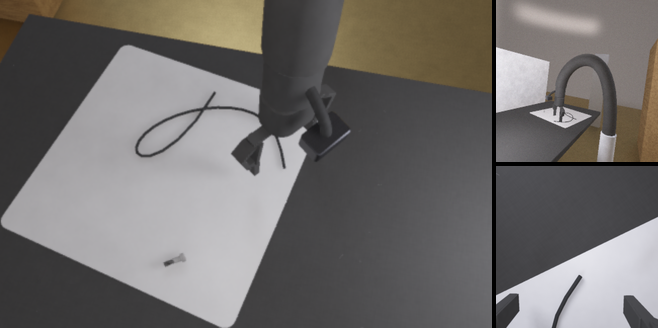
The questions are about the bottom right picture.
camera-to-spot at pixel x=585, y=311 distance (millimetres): 162
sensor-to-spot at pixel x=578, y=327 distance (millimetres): 164
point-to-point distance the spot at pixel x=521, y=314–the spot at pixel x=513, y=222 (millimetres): 108
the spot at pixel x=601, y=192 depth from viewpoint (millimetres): 145
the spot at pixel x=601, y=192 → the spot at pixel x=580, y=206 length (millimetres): 26
